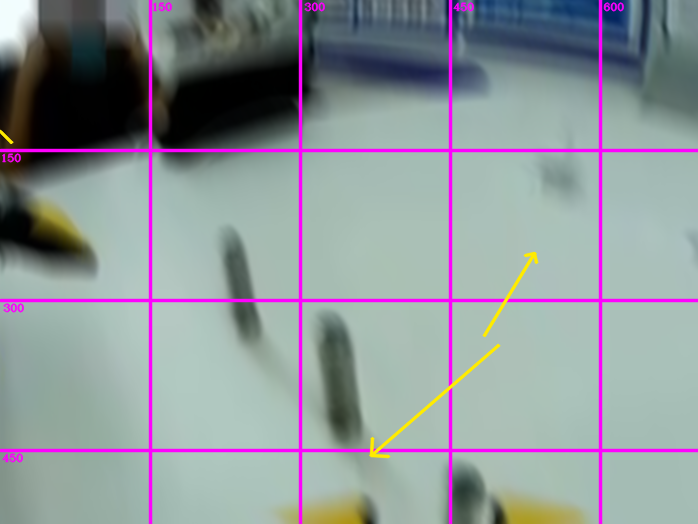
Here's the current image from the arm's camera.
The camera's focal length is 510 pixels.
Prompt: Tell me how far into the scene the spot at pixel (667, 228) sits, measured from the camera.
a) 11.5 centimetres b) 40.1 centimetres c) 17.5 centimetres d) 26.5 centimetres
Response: b

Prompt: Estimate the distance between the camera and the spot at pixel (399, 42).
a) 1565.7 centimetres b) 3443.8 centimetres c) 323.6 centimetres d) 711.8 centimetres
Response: c

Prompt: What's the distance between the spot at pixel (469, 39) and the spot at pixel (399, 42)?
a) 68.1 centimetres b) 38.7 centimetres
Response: a

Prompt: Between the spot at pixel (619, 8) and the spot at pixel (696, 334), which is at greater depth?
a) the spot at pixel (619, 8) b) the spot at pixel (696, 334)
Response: a

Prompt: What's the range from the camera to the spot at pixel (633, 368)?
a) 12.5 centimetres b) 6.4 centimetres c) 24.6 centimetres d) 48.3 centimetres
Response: c

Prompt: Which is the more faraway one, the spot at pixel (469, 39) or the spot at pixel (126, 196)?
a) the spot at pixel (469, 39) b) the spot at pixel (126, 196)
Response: a

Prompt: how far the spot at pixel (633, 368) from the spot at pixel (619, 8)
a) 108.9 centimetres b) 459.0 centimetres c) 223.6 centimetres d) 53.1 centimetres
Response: c

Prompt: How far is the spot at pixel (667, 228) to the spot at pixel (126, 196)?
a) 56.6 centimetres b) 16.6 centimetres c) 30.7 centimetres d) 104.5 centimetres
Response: a

